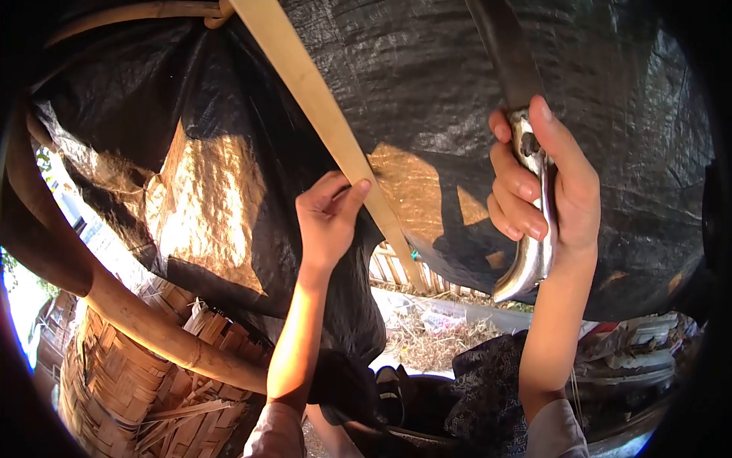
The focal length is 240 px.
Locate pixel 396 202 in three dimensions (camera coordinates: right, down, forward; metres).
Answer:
(0.085, -0.072, 0.641)

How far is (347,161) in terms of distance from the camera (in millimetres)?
229

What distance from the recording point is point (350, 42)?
0.343m

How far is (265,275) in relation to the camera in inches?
19.91

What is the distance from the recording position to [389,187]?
0.611 m

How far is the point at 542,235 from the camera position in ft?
0.333

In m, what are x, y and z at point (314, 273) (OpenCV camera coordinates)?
(-0.058, 0.050, 0.257)

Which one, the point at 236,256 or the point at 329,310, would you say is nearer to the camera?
the point at 236,256

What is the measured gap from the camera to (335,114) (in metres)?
0.182

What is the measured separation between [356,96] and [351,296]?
548 millimetres

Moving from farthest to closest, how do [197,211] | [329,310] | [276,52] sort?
[329,310]
[197,211]
[276,52]

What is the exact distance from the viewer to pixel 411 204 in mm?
631

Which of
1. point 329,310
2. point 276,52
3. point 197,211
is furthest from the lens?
point 329,310

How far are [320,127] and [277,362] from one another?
29.8 cm

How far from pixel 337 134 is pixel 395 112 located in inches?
12.14

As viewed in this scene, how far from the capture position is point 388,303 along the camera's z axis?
4.614 ft

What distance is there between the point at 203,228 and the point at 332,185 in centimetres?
39.8

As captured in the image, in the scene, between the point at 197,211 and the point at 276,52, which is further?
the point at 197,211

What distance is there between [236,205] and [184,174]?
0.157 meters

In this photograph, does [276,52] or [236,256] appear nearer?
[276,52]

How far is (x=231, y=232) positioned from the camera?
46.5 centimetres

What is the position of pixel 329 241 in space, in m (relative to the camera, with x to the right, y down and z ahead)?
(-0.038, 0.013, 0.245)

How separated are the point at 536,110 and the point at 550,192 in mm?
55
